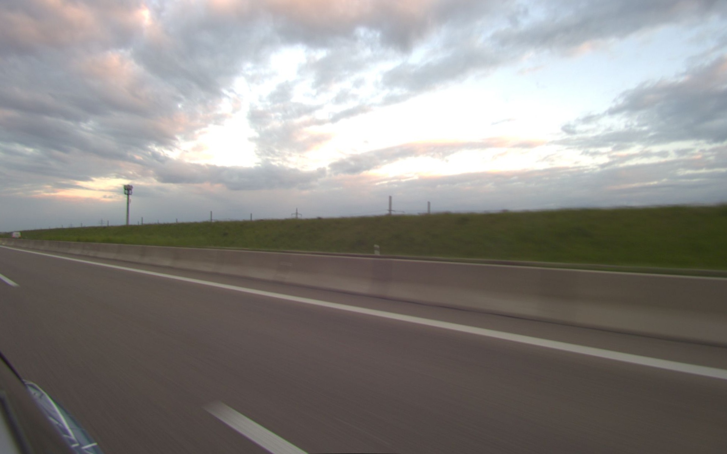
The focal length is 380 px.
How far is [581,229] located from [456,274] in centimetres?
2395

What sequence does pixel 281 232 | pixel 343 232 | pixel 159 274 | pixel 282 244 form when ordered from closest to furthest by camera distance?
1. pixel 159 274
2. pixel 343 232
3. pixel 282 244
4. pixel 281 232

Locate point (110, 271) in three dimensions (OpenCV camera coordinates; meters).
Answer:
(-9.56, 1.71, 14.59)

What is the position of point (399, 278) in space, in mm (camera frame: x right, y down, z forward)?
(858, 1069, 7841)

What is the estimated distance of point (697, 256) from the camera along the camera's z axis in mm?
20709

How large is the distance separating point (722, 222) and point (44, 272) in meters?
34.3

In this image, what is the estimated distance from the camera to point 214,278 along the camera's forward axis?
463 inches

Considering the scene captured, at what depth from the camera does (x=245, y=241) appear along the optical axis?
170ft

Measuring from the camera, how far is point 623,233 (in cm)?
2443

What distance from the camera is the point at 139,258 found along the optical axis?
1760 cm

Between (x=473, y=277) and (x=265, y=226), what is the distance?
50.3m

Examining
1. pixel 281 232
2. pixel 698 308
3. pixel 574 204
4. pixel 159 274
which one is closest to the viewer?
pixel 698 308

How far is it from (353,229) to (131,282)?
31048 mm

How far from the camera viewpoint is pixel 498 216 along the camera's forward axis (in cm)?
3225

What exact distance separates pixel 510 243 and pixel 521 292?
77.1 feet

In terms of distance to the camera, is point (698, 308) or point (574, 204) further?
point (574, 204)

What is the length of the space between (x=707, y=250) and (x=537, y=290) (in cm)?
2218

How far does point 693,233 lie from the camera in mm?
22131

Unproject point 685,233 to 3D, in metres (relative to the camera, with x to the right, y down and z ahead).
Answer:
(19.56, 0.47, 22.54)

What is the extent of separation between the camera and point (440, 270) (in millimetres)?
7278

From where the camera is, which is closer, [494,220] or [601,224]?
[601,224]

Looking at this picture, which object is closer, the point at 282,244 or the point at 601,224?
the point at 601,224

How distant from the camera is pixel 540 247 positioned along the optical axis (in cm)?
2639
